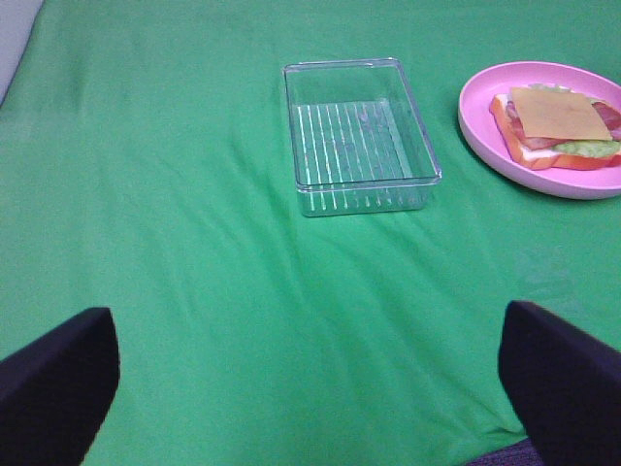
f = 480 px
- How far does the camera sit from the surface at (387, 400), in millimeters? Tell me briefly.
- The surface at (387, 400) sits 350 millimeters from the camera.
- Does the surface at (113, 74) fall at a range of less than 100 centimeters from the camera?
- yes
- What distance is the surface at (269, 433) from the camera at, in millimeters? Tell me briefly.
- The surface at (269, 433) is at a depth of 336 millimeters.
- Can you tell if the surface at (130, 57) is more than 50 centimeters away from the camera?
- yes
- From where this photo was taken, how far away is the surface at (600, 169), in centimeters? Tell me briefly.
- The range from the camera to the surface at (600, 169) is 49.2 centimeters.
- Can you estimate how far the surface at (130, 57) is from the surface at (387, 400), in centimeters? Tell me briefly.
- Straight-line distance, the surface at (387, 400) to the surface at (130, 57): 52.1 centimeters.
